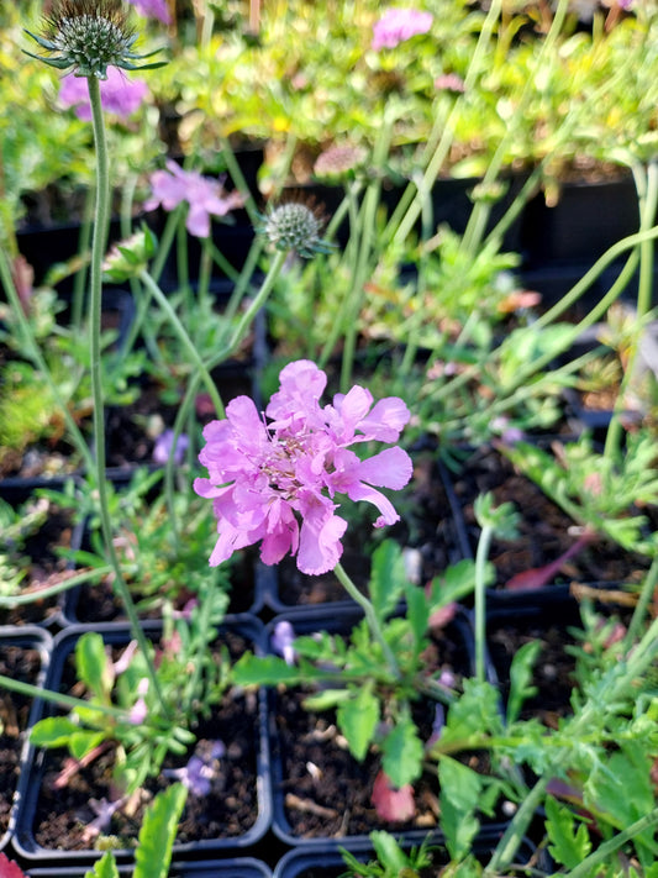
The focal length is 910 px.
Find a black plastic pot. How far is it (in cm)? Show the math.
Location: (180, 848)
Edges: (20, 799), (264, 727)
Span in pixels = sqrt((264 - 20)^2 + (799 - 727)^2) = 254 px
Real span: about 9.1 cm
Depth = focal length * real span / span in pixels = 910 * 9.1 / 254 = 32.6 cm
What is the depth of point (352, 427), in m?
0.23
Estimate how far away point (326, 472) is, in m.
0.23
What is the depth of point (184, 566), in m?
0.36
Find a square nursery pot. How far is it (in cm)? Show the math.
Location: (200, 816)
Edges: (17, 819), (264, 730)
Span in pixels = sqrt((264 - 17)^2 + (819 - 730)^2) = 263 px
Real span: about 9.4 cm
Depth = focal length * real span / span in pixels = 910 * 9.4 / 263 = 32.5 cm
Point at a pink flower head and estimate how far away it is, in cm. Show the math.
Location: (300, 468)
Edges: (219, 520), (401, 401)
Span in pixels = sqrt((401 - 219)^2 + (520 - 401)^2) = 217 px
Real span: about 5.5 cm
Depth = focal length * real span / span in pixels = 910 * 5.5 / 217 = 23.1 cm
